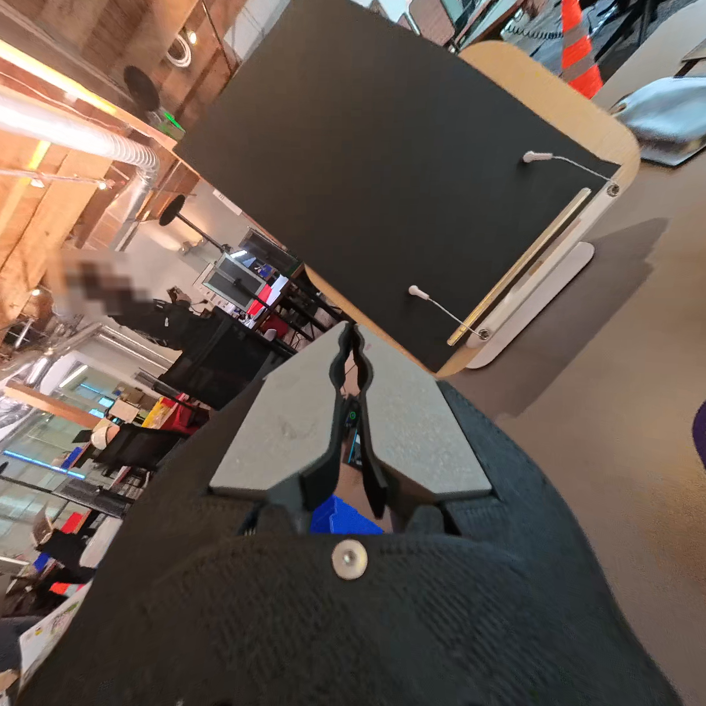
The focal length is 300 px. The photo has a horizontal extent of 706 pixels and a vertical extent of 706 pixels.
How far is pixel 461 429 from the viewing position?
79 millimetres

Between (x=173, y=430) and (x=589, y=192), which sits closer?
(x=589, y=192)

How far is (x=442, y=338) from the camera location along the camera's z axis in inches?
13.09

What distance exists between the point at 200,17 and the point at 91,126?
117.24 inches

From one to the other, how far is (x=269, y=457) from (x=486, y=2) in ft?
16.58

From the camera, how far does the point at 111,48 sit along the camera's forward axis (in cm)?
335.0

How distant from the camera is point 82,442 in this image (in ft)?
14.46

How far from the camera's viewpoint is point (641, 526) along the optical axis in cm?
21.8

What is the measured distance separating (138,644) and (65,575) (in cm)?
427.1

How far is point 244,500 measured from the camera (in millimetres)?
63

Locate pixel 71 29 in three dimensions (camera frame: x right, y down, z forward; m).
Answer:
(-2.474, -2.842, 2.600)

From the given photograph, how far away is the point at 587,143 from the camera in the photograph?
316 mm

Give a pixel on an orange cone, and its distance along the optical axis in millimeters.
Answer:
(577, 46), 1312 millimeters

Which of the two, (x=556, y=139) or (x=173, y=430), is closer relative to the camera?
(x=556, y=139)

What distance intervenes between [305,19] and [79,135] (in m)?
3.47

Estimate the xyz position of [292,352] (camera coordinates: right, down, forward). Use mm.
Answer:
(-379, -3, 1856)

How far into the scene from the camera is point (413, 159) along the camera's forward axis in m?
0.34
